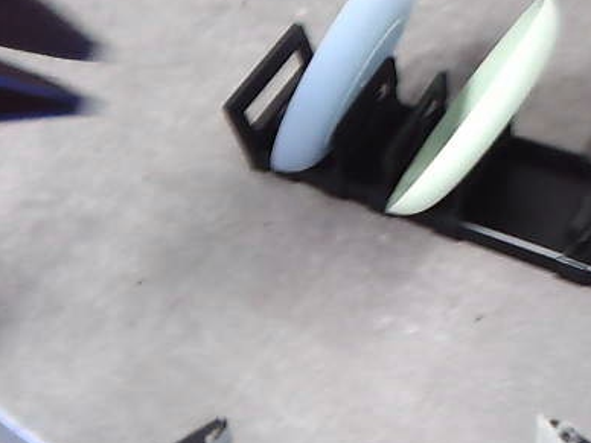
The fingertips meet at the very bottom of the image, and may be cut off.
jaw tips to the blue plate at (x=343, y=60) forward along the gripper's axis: 15.4 inches
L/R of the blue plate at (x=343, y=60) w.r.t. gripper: Left
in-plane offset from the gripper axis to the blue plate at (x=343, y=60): Left by 1.4 inches, then up by 2.3 inches
